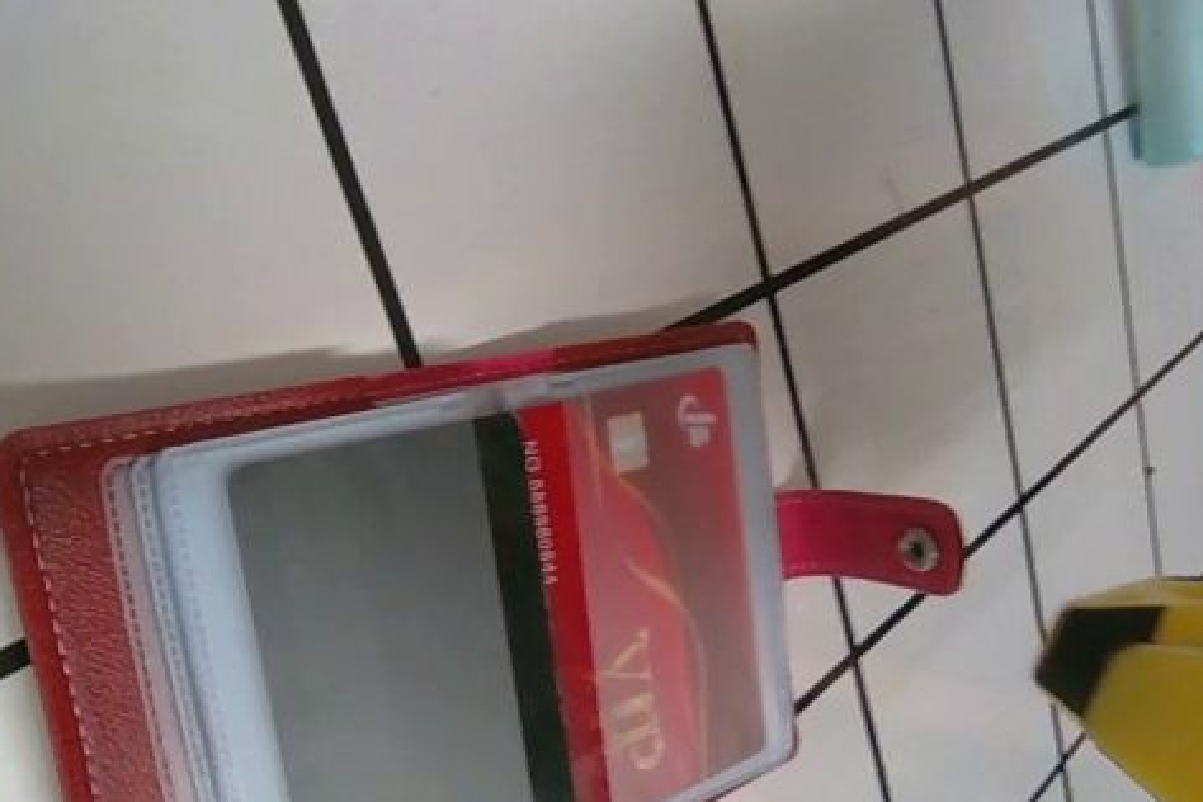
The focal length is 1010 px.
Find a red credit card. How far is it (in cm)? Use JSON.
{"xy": [630, 465], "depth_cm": 19.5}
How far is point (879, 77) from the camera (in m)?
0.259
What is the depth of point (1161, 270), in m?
0.385
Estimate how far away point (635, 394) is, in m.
0.194
